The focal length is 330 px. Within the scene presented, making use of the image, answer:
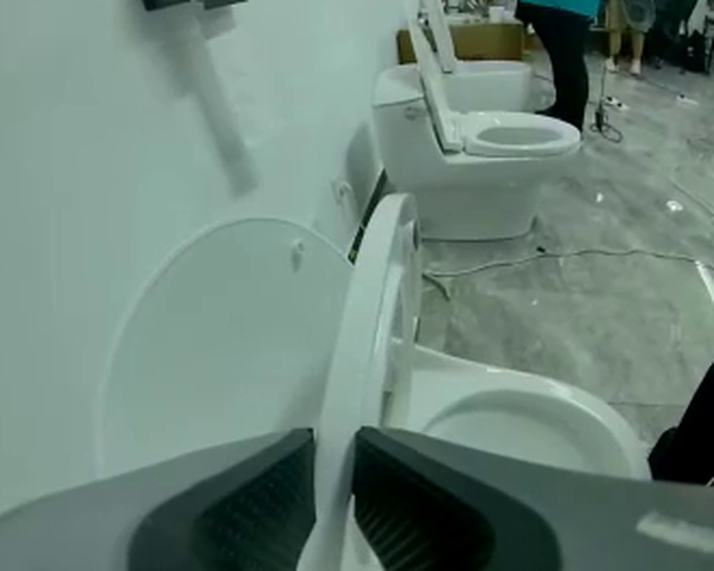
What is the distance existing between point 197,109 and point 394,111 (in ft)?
2.16

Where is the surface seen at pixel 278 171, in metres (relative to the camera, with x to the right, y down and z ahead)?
(-0.189, -0.278, 0.752)

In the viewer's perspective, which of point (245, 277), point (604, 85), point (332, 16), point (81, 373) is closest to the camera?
point (245, 277)

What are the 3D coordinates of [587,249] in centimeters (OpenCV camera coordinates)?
(91.4, -13.5, 117.0)

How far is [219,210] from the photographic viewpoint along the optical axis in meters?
0.58

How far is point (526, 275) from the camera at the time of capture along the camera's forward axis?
1.15m

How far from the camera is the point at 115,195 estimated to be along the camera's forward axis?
36.8 cm

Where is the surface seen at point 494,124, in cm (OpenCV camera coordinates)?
(52.5, -59.9, 112.0)

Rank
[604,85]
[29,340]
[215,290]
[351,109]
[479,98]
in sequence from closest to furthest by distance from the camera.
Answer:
1. [215,290]
2. [29,340]
3. [351,109]
4. [479,98]
5. [604,85]

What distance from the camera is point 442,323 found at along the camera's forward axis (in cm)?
108.7

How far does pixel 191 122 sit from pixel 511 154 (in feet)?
3.11

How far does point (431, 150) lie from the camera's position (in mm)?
1026

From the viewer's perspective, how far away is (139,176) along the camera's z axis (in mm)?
399

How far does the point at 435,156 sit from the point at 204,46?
2.636 feet

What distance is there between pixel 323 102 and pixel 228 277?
91.6 cm

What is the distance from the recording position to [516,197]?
1157mm

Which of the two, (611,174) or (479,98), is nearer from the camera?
(611,174)

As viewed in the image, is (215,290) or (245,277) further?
(245,277)

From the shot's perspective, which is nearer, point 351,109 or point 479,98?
point 351,109

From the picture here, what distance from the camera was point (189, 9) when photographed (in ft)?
1.34

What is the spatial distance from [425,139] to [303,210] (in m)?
0.47

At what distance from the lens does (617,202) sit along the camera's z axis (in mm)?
1315

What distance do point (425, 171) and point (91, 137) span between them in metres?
0.99
